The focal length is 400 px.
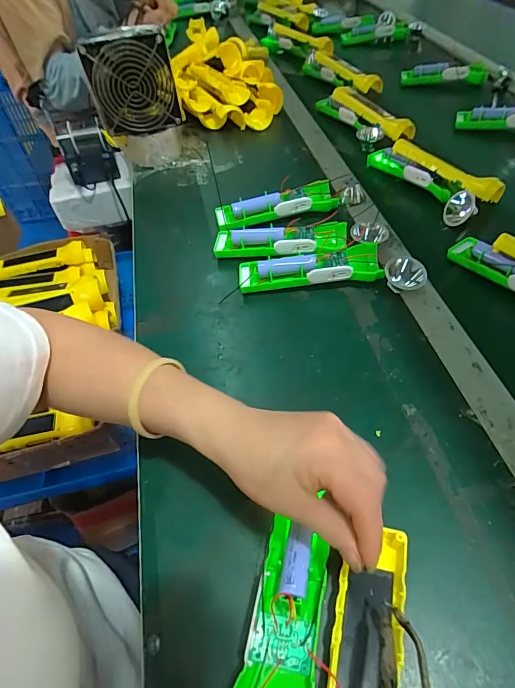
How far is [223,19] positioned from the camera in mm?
1222

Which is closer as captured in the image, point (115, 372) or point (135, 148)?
point (115, 372)

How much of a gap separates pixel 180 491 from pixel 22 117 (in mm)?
1820

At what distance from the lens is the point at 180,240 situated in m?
0.559

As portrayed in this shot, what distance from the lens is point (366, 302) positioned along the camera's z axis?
44.6 centimetres

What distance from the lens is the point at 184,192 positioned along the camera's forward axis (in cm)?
62.2

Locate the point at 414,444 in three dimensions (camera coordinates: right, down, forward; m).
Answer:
(0.134, 0.086, 0.332)

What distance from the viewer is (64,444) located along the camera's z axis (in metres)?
0.502

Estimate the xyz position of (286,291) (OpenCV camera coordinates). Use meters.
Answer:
(0.034, -0.061, 0.465)

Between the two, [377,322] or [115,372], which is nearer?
[115,372]

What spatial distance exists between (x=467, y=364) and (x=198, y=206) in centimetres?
42.8

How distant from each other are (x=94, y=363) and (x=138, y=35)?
1.686 feet

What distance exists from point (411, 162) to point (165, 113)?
15.09 inches

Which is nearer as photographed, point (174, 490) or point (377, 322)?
point (174, 490)

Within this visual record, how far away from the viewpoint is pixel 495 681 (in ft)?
0.758

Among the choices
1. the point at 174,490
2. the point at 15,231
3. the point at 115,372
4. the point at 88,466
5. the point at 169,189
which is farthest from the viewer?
the point at 15,231

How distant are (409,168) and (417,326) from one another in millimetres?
285

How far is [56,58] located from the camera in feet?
3.079

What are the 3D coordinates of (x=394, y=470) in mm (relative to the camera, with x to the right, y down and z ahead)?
(113, 105, 321)

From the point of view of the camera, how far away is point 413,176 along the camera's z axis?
575mm

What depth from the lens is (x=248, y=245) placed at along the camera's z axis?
49.4cm

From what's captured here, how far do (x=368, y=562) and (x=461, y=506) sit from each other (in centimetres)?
12.0

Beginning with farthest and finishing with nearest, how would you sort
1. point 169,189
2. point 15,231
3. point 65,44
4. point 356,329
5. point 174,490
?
point 65,44, point 15,231, point 169,189, point 356,329, point 174,490
